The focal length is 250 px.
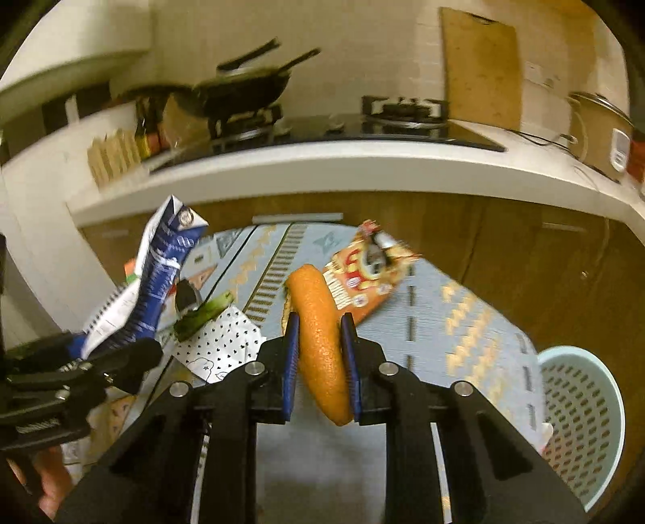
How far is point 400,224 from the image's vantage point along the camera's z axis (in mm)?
364

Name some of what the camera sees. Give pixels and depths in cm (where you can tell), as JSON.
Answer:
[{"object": "green vegetable scrap", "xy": [201, 318], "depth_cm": 23.1}, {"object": "pale blue perforated basket", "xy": [580, 419]}, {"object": "patterned tablecloth", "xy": [463, 322], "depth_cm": 20.3}, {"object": "snack wrapper", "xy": [371, 274], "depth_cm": 23.4}, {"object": "kitchen counter", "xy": [322, 169], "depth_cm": 31.2}]

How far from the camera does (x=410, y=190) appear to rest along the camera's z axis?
0.312 metres

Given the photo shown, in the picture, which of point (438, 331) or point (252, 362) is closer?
point (252, 362)

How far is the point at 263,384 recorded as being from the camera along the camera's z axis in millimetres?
73

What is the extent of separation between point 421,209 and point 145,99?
941 millimetres

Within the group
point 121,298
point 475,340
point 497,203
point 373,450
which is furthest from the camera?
point 497,203

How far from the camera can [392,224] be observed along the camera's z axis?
0.366 meters

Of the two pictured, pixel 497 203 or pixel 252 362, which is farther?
pixel 497 203

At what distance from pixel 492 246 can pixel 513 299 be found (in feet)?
0.604

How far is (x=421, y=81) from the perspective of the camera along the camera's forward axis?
61.9cm

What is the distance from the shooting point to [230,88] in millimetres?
405

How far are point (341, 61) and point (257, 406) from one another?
35.82 inches

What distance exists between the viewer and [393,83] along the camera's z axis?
25.42 inches

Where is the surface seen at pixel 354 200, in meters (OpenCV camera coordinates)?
(0.047, -0.089, 0.346)

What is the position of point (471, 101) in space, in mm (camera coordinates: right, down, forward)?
(509, -548, 598)

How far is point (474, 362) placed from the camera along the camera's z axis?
0.559ft

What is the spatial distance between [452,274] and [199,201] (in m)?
0.461
